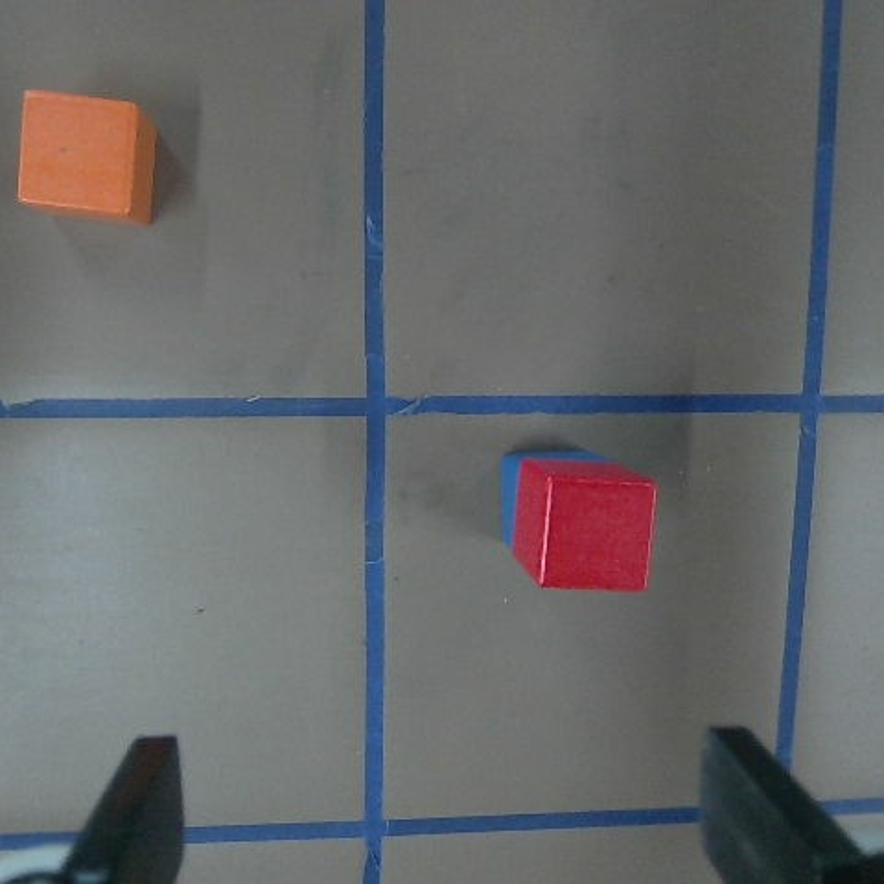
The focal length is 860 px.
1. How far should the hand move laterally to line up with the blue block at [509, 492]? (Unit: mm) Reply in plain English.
The left/right displacement of the blue block at [509, 492] relative to the tool tip is 57mm to the right.
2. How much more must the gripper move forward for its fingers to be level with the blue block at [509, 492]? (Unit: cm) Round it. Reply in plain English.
The approach-axis offset between the TCP and the blue block at [509, 492] is 28cm.
